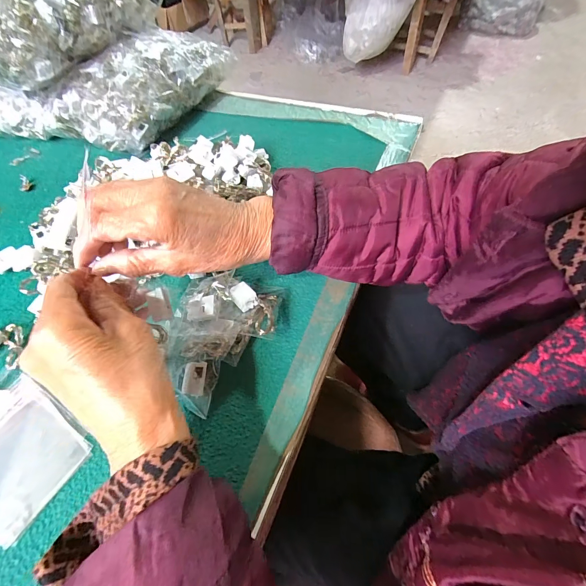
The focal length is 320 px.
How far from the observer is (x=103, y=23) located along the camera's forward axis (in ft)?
1.349

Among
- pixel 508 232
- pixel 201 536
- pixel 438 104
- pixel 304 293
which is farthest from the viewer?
pixel 438 104

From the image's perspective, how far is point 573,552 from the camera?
130mm

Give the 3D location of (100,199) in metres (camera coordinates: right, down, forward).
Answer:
(-0.127, -0.062, 0.208)

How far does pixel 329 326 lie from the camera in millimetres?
298

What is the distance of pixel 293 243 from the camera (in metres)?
0.255

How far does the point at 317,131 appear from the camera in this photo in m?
0.461

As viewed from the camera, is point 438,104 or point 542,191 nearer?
point 542,191

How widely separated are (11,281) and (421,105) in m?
1.671

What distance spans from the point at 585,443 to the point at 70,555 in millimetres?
261

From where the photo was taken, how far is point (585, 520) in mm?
129

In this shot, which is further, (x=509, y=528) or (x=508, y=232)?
(x=508, y=232)

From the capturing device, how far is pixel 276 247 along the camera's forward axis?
0.257 metres

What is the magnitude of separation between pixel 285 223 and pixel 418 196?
0.129m

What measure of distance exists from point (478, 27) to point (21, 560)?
8.684 ft

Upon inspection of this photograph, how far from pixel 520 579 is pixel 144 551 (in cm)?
15.9

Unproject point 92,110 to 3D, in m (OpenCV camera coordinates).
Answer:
(-0.266, -0.243, 0.413)

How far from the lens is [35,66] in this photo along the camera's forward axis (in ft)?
1.203

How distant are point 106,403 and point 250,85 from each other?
1.919 m

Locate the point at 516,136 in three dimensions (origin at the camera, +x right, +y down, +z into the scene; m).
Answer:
(0.873, -0.616, 1.268)

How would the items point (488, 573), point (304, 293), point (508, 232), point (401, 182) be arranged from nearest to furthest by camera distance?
1. point (488, 573)
2. point (508, 232)
3. point (401, 182)
4. point (304, 293)

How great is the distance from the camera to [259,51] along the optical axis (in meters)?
1.892

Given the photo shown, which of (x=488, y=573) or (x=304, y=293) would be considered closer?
(x=488, y=573)
